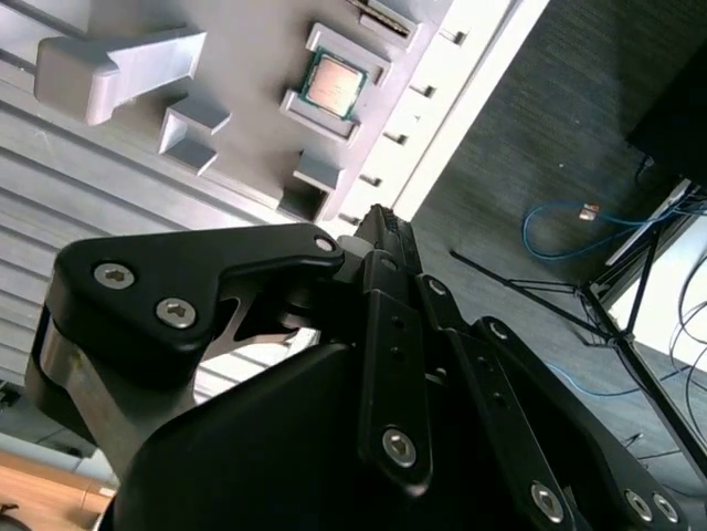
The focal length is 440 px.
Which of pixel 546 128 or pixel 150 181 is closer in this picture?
pixel 150 181

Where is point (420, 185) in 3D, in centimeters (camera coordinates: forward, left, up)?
(35.8, -5.6, 6.3)

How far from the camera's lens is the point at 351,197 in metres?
0.37

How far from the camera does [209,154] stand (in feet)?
1.11

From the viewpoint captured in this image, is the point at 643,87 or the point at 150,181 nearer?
the point at 150,181

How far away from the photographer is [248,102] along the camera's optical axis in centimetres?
32.5

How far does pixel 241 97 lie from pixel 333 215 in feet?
0.38

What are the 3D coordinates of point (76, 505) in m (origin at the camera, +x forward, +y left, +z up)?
(0.855, 0.545, -0.480)

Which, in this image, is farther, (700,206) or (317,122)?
(700,206)

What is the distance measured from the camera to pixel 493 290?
56.72 inches

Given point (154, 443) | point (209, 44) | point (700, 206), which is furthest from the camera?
point (700, 206)

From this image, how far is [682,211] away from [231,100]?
3.634ft

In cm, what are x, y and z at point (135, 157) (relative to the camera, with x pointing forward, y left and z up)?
(36.1, 18.0, 8.6)

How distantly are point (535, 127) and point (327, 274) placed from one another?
47.32 inches

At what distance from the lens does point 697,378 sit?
1.51 metres

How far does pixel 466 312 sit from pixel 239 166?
1263 millimetres

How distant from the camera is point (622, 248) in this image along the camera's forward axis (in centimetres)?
105.3

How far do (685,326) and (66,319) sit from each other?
161.8cm

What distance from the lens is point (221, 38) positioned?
0.993 ft

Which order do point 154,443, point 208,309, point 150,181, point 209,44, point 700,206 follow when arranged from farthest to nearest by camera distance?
point 700,206, point 150,181, point 209,44, point 208,309, point 154,443

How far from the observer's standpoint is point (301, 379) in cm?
7.9

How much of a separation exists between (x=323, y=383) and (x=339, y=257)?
4.4cm

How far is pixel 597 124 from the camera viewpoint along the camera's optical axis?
113.7 centimetres
